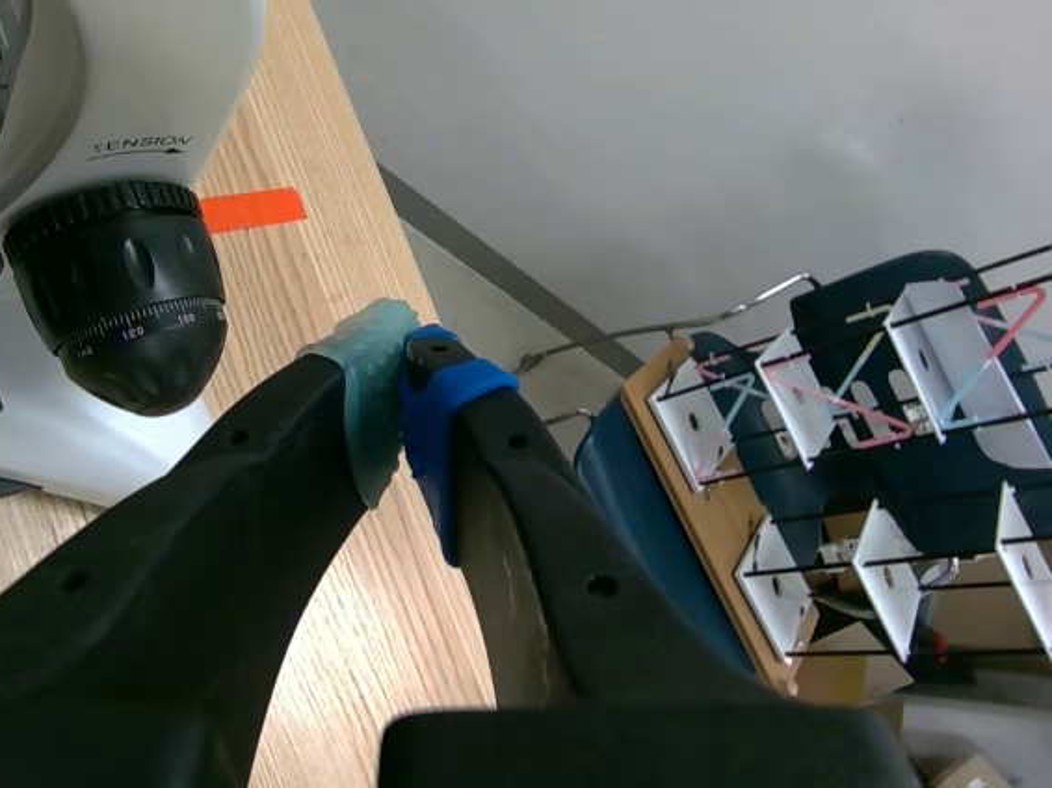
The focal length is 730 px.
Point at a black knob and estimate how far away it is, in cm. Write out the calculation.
Position in the image: (112, 259)
Opposite edges: (88, 187), (163, 413)
Size in the image = sqrt((163 - 88)^2 + (413 - 187)^2) = 238 px
Actual size ≈ 6.6 cm
Depth = focal length * actual size / size in the image = 730 * 6.6 / 238 = 20.2 cm
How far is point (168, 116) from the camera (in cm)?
18.2
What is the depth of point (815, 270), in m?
1.266
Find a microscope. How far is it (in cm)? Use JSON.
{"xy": [62, 45], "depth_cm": 15.0}
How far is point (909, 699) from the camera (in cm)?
173.2
